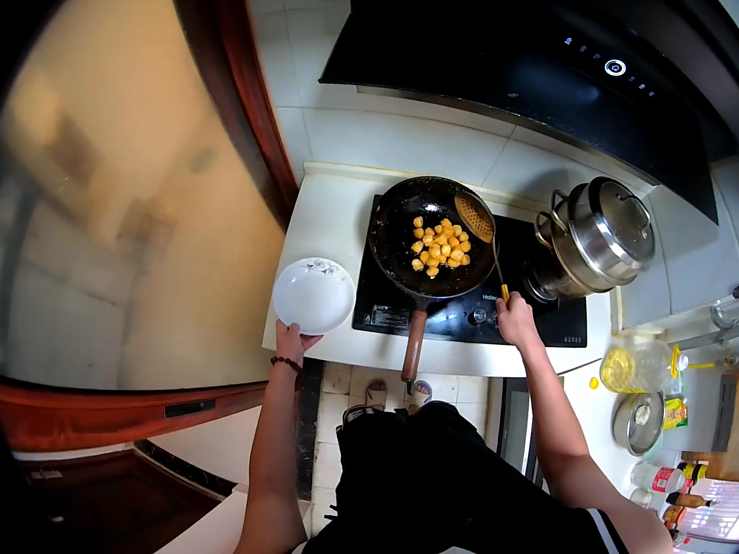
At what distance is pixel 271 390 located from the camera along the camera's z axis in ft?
1.540

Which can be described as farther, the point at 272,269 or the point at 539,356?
the point at 272,269

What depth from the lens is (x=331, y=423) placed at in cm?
140.7

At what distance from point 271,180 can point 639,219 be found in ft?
3.379

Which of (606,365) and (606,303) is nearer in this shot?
(606,365)

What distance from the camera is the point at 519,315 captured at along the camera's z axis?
17.77 inches

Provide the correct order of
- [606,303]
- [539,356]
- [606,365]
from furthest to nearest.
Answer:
[606,303], [606,365], [539,356]

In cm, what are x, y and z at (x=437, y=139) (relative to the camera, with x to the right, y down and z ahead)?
(18.2, -38.8, 71.8)

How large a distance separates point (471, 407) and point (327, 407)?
0.804 meters

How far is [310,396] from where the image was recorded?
1445 mm

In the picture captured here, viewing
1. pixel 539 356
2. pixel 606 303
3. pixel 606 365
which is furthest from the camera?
pixel 606 303

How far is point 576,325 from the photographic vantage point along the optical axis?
3.474ft

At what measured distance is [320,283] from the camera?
661 mm

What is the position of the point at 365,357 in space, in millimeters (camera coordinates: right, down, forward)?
(-13, 220, 759)

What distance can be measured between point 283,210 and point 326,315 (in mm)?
463

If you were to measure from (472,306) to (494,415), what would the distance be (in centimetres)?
86.0

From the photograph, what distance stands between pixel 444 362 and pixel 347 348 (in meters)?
0.263

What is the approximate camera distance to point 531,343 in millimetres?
414

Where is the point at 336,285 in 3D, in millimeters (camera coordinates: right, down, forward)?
(-78, 20, 675)

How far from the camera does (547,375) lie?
377 millimetres

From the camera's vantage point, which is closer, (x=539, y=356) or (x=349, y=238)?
(x=539, y=356)

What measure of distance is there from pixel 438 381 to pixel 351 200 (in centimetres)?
113.3

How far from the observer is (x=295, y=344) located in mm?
558
